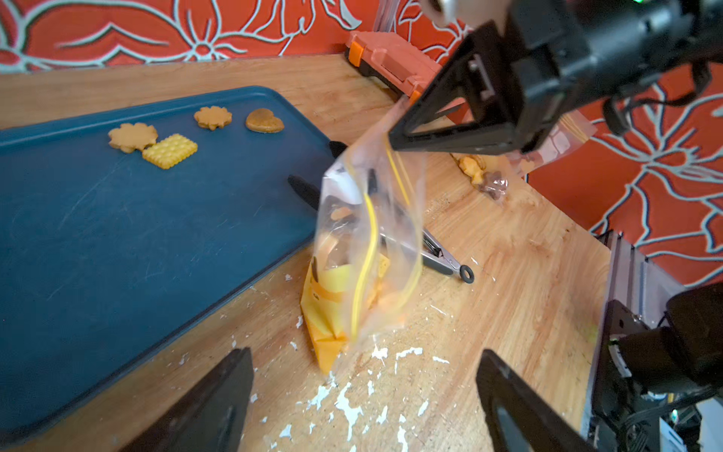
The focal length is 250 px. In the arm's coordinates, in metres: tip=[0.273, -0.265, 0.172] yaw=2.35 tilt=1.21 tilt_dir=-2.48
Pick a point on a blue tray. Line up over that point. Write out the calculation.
Blue tray: at (131, 245)
Going straight down, the gripper lands at: (312, 412)
Gap right in the image ~ -0.182 m
Gap up in the image ~ 0.111 m
Image right, in the arm's axes = (cos(yaw), sin(yaw)) = (cos(2.35), sin(2.35)) = (-0.703, 0.711)
Image up, in the arm's axes = (-sin(yaw), cos(yaw)) = (-0.711, -0.703)
Move = gap right * image right + gap up * image up = -0.182 * (-0.703, 0.711) + 0.111 * (-0.711, -0.703) = (0.049, -0.207) m
Goal = tip + move = (0.273, -0.265) + (0.049, -0.207) = (0.322, -0.472) m
Length of the move = sqrt(0.049**2 + (-0.207)**2) = 0.213 m
Lined up before the move (within 0.02 m)? 0.213 >= 0.02, so no
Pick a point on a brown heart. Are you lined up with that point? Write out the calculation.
Brown heart: at (262, 121)
Going straight down, the gripper lands at: (312, 412)
Gap right in the image ~ -0.120 m
Gap up in the image ~ 0.317 m
Image right, in the arm's axes = (cos(yaw), sin(yaw)) = (cos(2.35), sin(2.35)) = (-0.703, 0.711)
Image up, in the arm's axes = (-sin(yaw), cos(yaw)) = (-0.711, -0.703)
Move = gap right * image right + gap up * image up = -0.120 * (-0.703, 0.711) + 0.317 * (-0.711, -0.703) = (-0.141, -0.308) m
Goal = tip + move = (0.273, -0.265) + (-0.141, -0.308) = (0.132, -0.573) m
Length of the move = sqrt((-0.141)**2 + (-0.308)**2) = 0.339 m
Lined up (within 0.02 m)? 0.339 >= 0.02, so no
